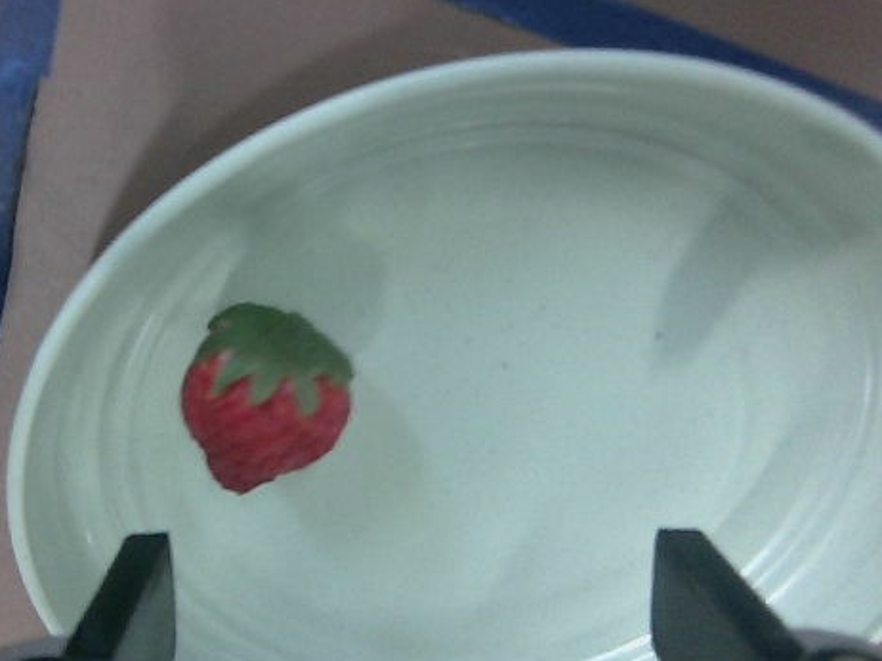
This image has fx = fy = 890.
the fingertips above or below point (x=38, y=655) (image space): above
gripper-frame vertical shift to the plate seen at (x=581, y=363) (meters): up by 0.029
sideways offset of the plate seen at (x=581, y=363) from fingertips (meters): right by 0.035
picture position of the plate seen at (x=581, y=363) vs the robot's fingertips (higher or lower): higher
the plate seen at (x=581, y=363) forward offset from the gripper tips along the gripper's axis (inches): 1.1
